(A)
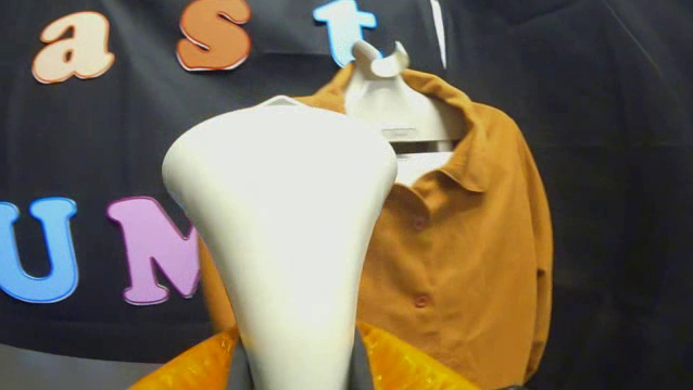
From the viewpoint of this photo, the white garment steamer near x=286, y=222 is 119 millimeters away.
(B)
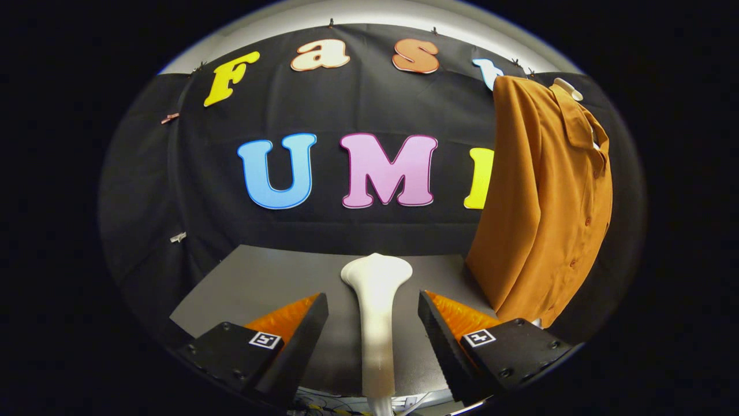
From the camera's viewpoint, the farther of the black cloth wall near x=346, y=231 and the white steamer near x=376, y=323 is the black cloth wall.
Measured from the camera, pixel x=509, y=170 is 186 millimeters away.
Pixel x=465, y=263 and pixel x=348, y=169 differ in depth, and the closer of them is pixel x=465, y=263.
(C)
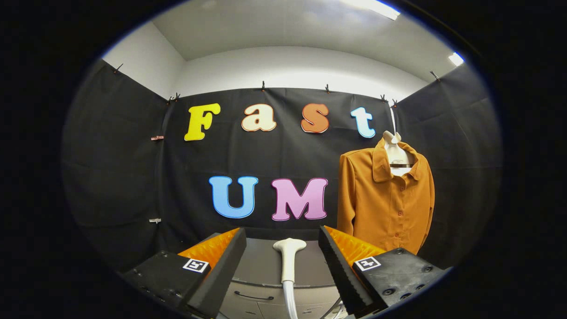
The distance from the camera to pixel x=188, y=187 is 908 millimeters.
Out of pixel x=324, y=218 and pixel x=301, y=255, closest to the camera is pixel x=301, y=255.
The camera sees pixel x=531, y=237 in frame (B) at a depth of 166 millimeters.
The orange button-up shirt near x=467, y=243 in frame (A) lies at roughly 393 millimeters from the camera.
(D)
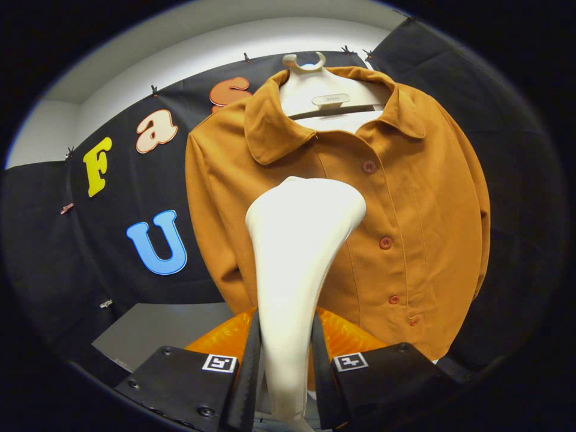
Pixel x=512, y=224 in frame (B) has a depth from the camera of 192 millimeters.
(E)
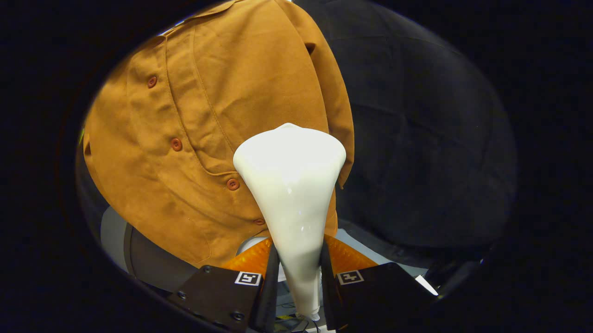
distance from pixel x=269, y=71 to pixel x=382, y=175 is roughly 614 millimeters
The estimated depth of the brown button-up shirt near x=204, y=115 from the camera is 122 millimeters.
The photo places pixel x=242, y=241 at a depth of 217 millimeters.
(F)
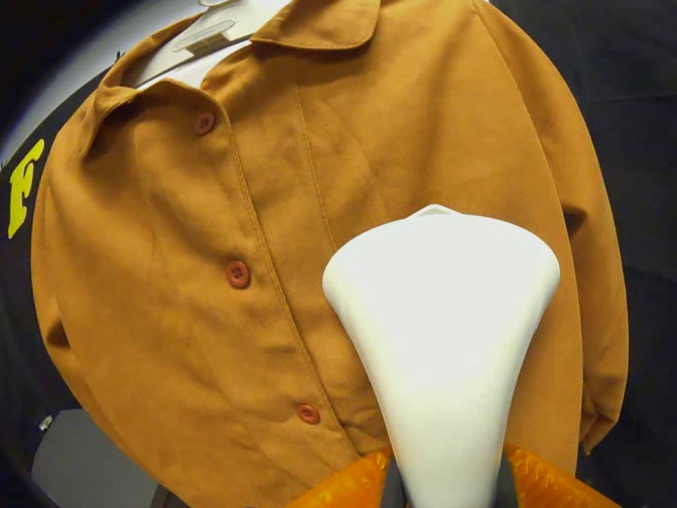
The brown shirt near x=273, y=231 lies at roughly 176 millimeters from the camera.
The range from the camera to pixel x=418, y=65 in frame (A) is 1128 millimeters.
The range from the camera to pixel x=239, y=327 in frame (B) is 64 millimeters.
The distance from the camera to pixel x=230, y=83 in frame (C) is 1090 millimeters.
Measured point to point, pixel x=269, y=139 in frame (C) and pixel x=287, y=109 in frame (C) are 302 millimeters apart.
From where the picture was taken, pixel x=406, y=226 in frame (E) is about 561 millimeters away.
